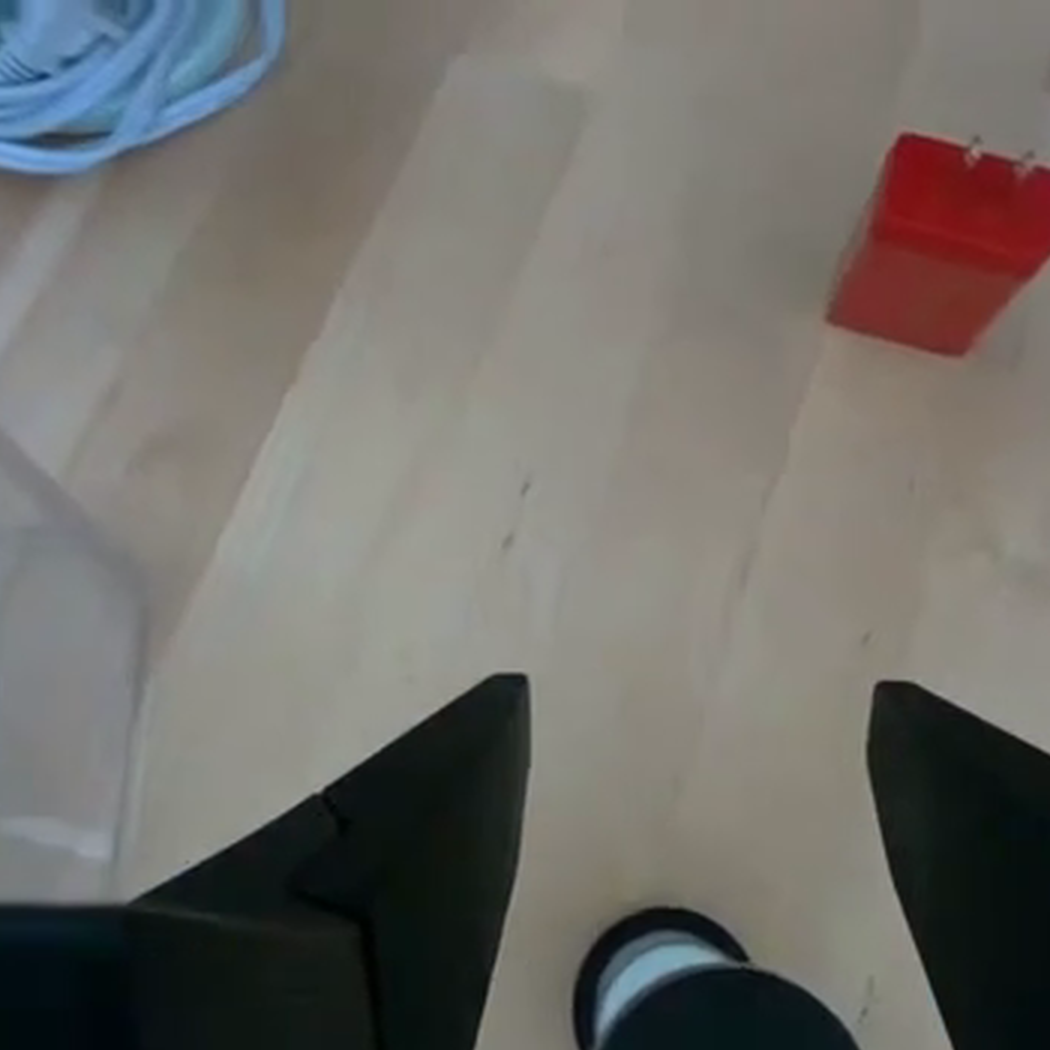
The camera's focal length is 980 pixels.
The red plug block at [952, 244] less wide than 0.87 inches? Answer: No.
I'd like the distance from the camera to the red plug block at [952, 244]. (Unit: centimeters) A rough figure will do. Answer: 24 centimeters from the camera.
